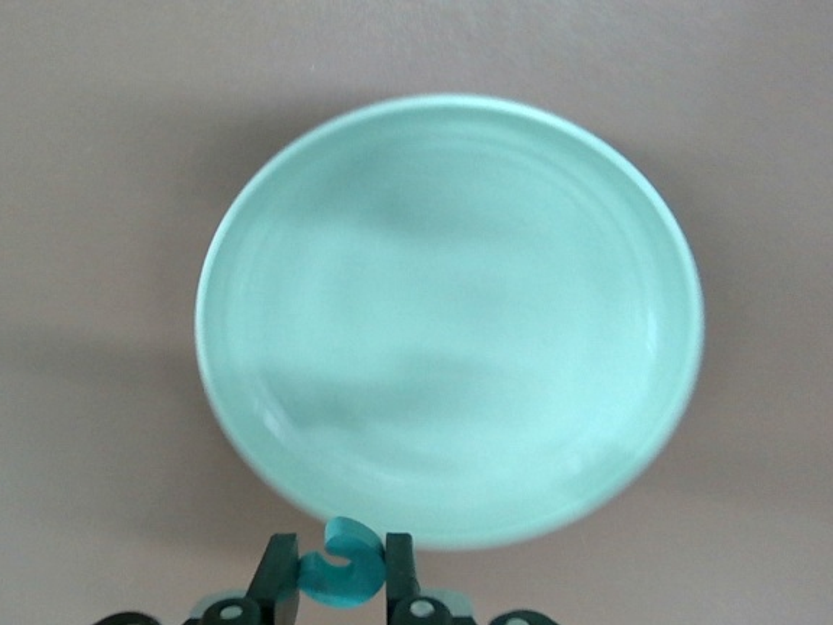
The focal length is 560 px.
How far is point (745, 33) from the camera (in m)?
0.185
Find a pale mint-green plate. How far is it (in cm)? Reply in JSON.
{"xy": [449, 300], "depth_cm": 23.3}
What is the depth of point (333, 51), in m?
0.197
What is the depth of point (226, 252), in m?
0.212
